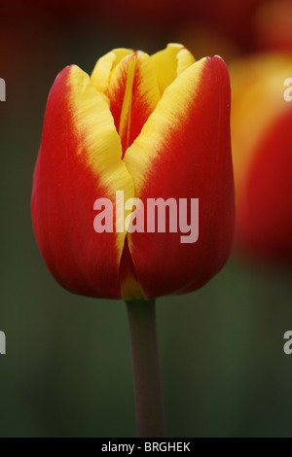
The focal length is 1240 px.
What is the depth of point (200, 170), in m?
0.306
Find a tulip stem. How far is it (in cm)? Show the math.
Pixel: (146, 369)
Edge pixels: (140, 299), (152, 437)
Span in the image = sqrt((152 - 140)**2 + (437 - 299)**2) = 139 px
Actual span ~ 3.6 cm
Depth = focal length * actual span / span in the image = 1240 * 3.6 / 139 = 32.1 cm
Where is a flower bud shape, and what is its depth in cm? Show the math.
Pixel: (140, 164)
Edge pixels: (113, 297), (167, 46)
Span in the image = sqrt((167 - 113)**2 + (297 - 46)**2) = 257 px
Actual span ~ 6.4 cm
Depth = focal length * actual span / span in the image = 1240 * 6.4 / 257 = 30.9 cm
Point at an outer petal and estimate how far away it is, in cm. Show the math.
Pixel: (185, 174)
Edge pixels: (173, 291), (200, 61)
Span in the image = sqrt((200 - 173)**2 + (291 - 61)**2) = 232 px
Actual span ~ 5.7 cm
Depth = focal length * actual span / span in the image = 1240 * 5.7 / 232 = 30.5 cm
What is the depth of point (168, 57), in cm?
32.6
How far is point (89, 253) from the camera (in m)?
0.309
